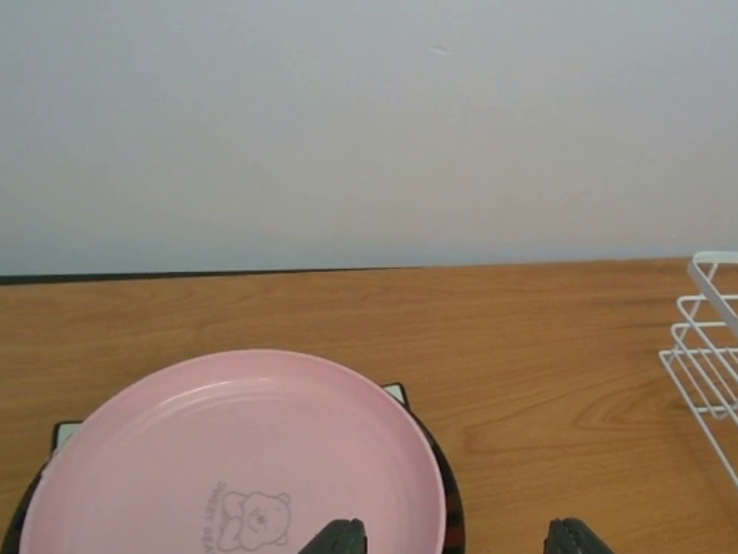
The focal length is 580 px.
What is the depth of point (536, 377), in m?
0.475
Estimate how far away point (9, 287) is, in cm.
44.0
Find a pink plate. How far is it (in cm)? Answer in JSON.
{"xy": [202, 476], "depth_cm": 32.3}
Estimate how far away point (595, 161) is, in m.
0.538
